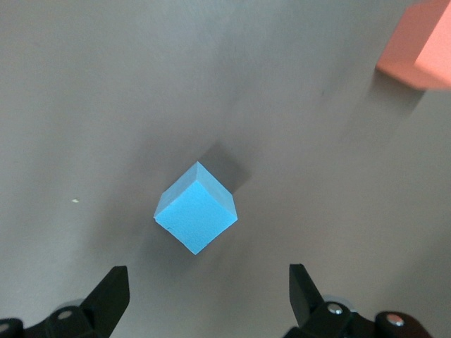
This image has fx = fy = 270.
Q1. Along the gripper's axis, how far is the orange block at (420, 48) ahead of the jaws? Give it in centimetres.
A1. about 9.1 centimetres

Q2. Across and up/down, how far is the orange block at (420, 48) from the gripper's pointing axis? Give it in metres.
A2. 0.181 metres to the right; 0.157 metres up

